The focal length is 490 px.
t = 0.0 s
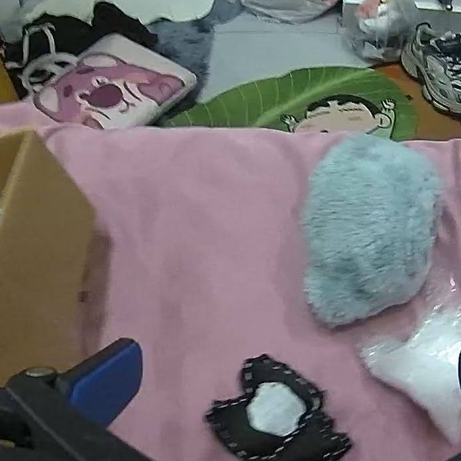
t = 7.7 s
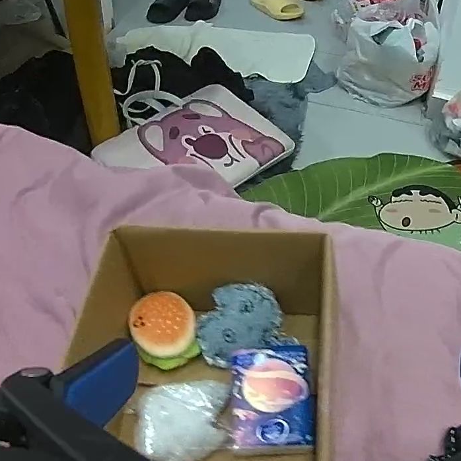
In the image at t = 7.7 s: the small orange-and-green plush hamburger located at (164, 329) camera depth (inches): 13
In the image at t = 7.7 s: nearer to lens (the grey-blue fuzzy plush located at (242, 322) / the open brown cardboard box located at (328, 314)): open brown cardboard box
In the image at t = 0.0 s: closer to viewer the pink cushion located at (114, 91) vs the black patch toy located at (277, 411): black patch toy
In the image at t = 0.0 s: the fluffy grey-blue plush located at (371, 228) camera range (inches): 9
